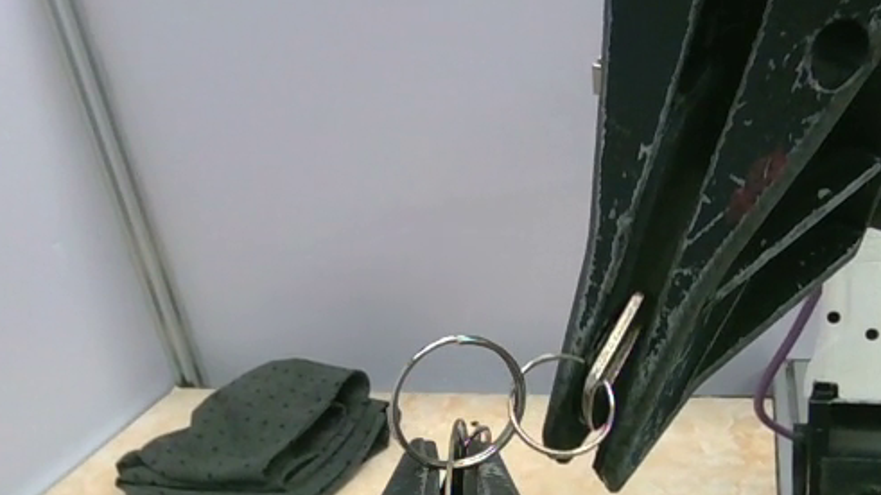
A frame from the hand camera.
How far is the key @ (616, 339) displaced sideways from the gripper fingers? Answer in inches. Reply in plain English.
From here, 1.1 inches to the right.
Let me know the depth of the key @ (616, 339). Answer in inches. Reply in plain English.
The key @ (616, 339) sits about 5.2 inches away.
